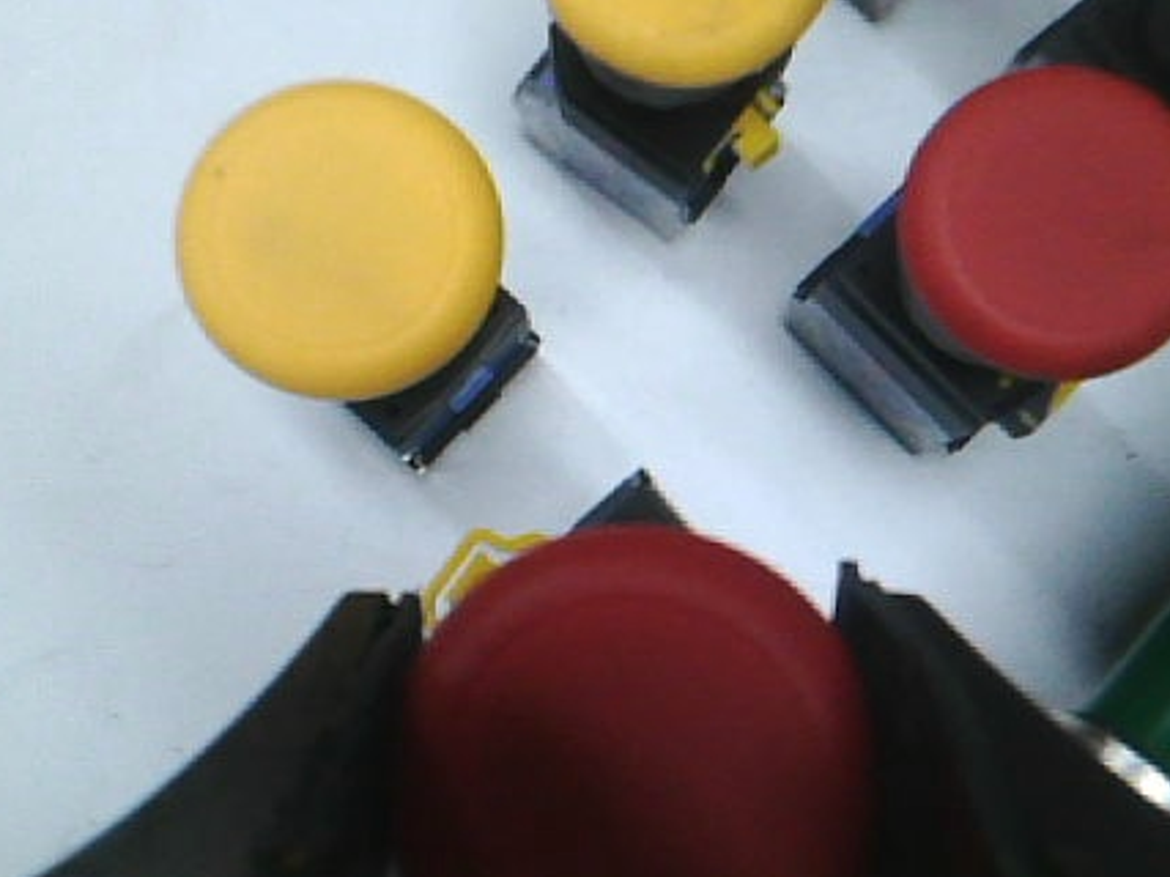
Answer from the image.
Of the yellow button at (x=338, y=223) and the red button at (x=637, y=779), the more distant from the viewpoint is the yellow button.
